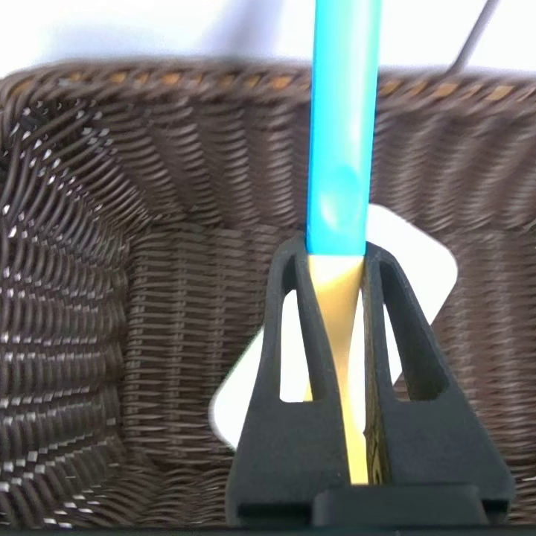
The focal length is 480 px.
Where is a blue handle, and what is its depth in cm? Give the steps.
Location: (338, 138)
Endpoints: (311, 125), (373, 128)
Apparent size = √((373 − 311)² + (128 − 125)²) = 62 px
Real size ≈ 1.4 cm
Depth = focal length × real size ÷ apparent size = 480 × 1.4 ÷ 62 = 10.8 cm
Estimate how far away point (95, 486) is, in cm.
21.0
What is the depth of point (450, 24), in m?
0.171
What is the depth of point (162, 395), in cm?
24.9
